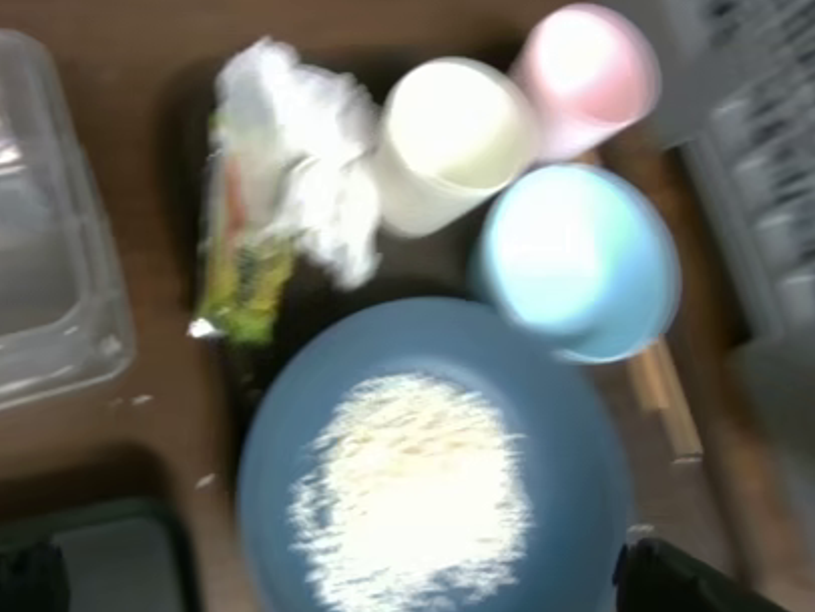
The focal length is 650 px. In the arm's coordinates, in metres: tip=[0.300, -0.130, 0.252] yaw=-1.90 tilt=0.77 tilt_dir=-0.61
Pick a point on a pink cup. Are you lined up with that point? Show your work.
Pink cup: at (585, 73)
Spot straight below the gripper: (202, 540)
Offset right in the picture ≈ 0.203 m
Offset up in the picture ≈ 0.274 m
Picture right, in the arm's axes = (cos(yaw), sin(yaw)) = (cos(-1.90), sin(-1.90)) = (-0.323, -0.946)
Picture up, in the arm's axes = (-sin(yaw), cos(yaw)) = (0.946, -0.323)
Move = offset right × picture right + offset up × picture up = 0.203 × (-0.323, -0.946) + 0.274 × (0.946, -0.323) = (0.194, -0.281) m
Target = tip + move = (0.300, -0.130) + (0.194, -0.281) = (0.494, -0.411) m
Length of the move = √(0.194² + (-0.281)²) = 0.341 m
Lined up (within 0.02 m)? 0.341 ≥ 0.02, so no
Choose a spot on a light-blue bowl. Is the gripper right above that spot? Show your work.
Light-blue bowl: at (575, 269)
Spot straight below the gripper: (202, 540)
Offset right in the picture ≈ 0.222 m
Offset up in the picture ≈ 0.169 m
Picture right, in the arm's axes = (cos(yaw), sin(yaw)) = (cos(-1.90), sin(-1.90)) = (-0.323, -0.946)
Picture up, in the arm's axes = (-sin(yaw), cos(yaw)) = (0.946, -0.323)
Move = offset right × picture right + offset up × picture up = 0.222 × (-0.323, -0.946) + 0.169 × (0.946, -0.323) = (0.088, -0.265) m
Target = tip + move = (0.300, -0.130) + (0.088, -0.265) = (0.388, -0.395) m
Length of the move = √(0.088² + (-0.265)²) = 0.279 m
Lined up (within 0.02 m)? 0.279 ≥ 0.02, so no
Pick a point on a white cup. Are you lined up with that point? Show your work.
White cup: at (460, 123)
Spot straight below the gripper: (202, 540)
Offset right in the picture ≈ 0.116 m
Offset up in the picture ≈ 0.219 m
Picture right, in the arm's axes = (cos(yaw), sin(yaw)) = (cos(-1.90), sin(-1.90)) = (-0.323, -0.946)
Picture up, in the arm's axes = (-sin(yaw), cos(yaw)) = (0.946, -0.323)
Move = offset right × picture right + offset up × picture up = 0.116 × (-0.323, -0.946) + 0.219 × (0.946, -0.323) = (0.170, -0.180) m
Target = tip + move = (0.300, -0.130) + (0.170, -0.180) = (0.470, -0.310) m
Length of the move = √(0.170² + (-0.180)²) = 0.248 m
Lined up (within 0.02 m)? 0.248 ≥ 0.02, so no
